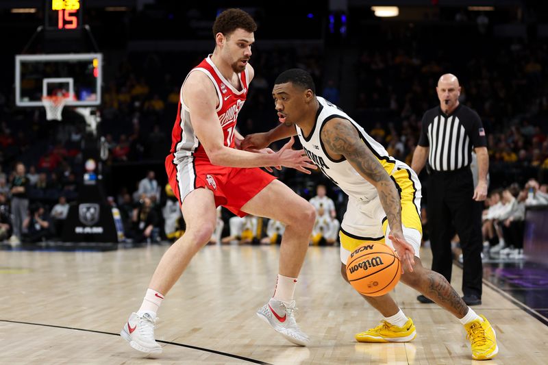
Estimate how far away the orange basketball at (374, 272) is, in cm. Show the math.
Opposite edges: (345, 269), (402, 269)
True size ≈ 29.6 cm
Size in pixels = 402 − 345 = 57 px
Focal length ≈ 740 px
Distance = focal length × true size ÷ size in pixels = 740 × 29.6 ÷ 57 = 384.3 cm
